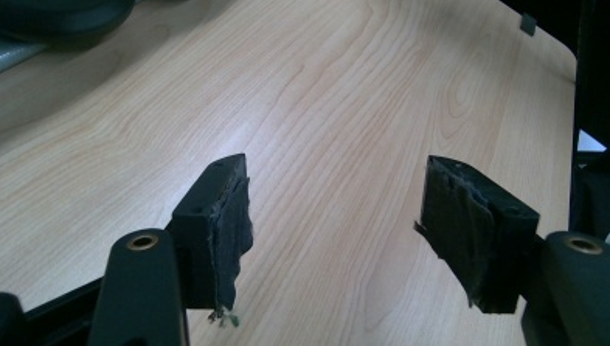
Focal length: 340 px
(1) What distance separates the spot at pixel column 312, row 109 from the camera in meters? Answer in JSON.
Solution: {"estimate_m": 0.249}
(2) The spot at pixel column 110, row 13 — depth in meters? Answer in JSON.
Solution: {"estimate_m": 0.193}
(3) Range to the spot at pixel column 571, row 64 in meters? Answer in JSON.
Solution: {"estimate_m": 0.433}
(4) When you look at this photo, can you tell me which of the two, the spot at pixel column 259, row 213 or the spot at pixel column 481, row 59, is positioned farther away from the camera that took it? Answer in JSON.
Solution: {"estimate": "spot at pixel column 481, row 59"}
